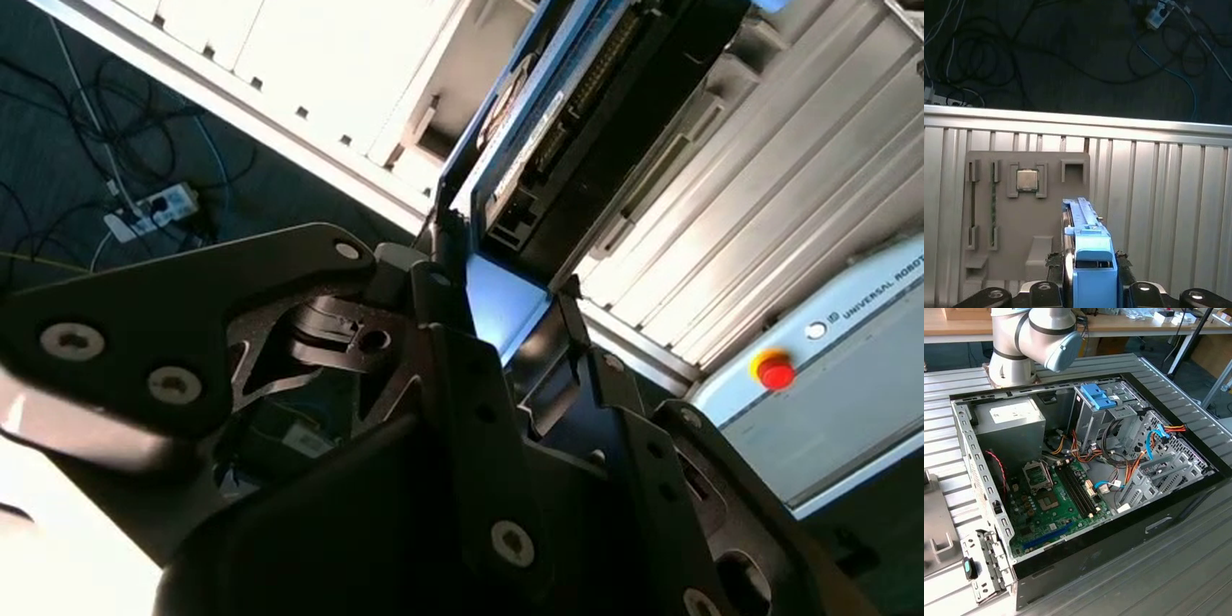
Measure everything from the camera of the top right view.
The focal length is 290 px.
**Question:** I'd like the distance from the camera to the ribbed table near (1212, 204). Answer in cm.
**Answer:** Roughly 49.5 cm from the viewpoint.

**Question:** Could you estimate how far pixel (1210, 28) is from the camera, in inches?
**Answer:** It's 52.8 in away.

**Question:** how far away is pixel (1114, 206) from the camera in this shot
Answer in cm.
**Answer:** 48.7 cm from the camera.

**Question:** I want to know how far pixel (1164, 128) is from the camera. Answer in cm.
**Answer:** About 49.3 cm from the camera.

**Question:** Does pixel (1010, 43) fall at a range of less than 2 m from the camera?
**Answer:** Yes

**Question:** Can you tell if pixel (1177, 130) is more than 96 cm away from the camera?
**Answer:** No

